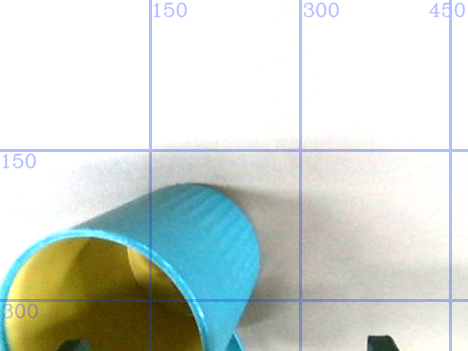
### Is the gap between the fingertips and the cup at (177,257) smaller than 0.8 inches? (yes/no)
No.

